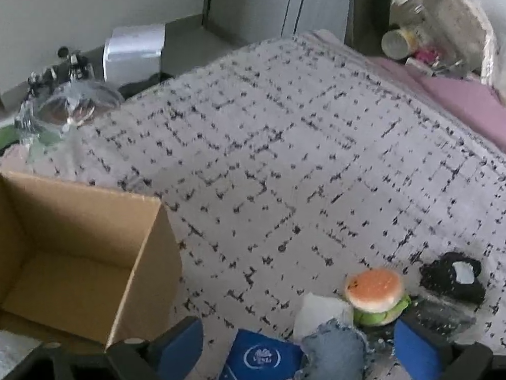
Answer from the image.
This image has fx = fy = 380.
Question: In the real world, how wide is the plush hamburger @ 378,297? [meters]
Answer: 0.041 m

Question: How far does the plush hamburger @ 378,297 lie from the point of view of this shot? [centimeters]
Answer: 27.4 cm

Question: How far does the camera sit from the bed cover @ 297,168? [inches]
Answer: 15.4 in

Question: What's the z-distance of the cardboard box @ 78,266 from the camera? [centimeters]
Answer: 27.4 cm

